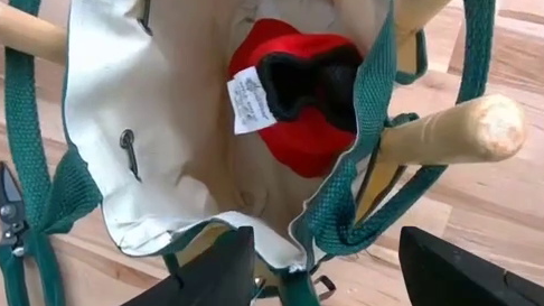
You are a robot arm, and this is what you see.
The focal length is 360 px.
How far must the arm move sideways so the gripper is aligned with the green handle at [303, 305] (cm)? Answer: 0.9cm to the left
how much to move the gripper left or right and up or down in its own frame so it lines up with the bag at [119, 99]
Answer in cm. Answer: 9.8cm to the left and 3.0cm up
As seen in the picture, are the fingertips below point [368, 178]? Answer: yes
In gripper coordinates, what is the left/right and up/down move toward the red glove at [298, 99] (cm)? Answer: 1.1cm to the left and 3.4cm up
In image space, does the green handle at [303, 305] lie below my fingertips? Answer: yes
